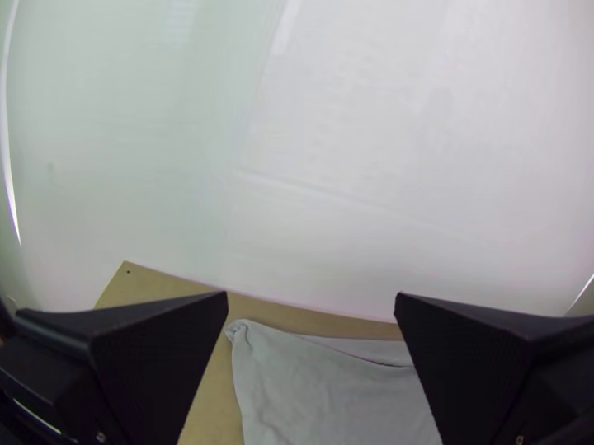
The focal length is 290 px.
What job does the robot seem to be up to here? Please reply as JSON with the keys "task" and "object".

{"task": "possibly picking up or folding fabric", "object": "grey cloth"}

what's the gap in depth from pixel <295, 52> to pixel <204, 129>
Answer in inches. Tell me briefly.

2.0 inches.

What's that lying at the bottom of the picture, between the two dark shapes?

A piece of grey fabric

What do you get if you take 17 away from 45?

28

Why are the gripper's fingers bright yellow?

They aren't; they're black.

